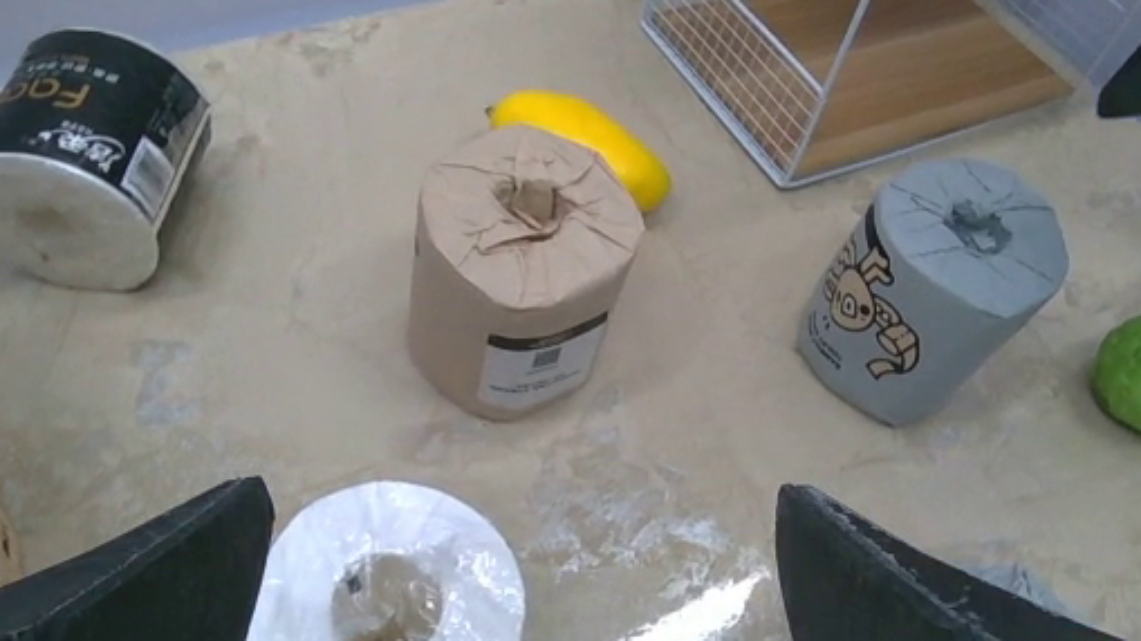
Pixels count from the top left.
Pretend the robot grabs the tan roll @ (x=525, y=243) and brings it to the wooden board @ (x=935, y=68). Does the gripper carry it left or right in the frame?

right

The wooden board @ (x=935, y=68) stays where it is. Does the tan roll @ (x=525, y=243) need to move up or down in the image to get there?

up

From this view, does the tan roll @ (x=525, y=243) appear wider than 13cm? (yes/no)

no

depth check: moving the tan roll @ (x=525, y=243) to the wooden board @ (x=935, y=68), does it go closer to the camera or farther from it?

farther

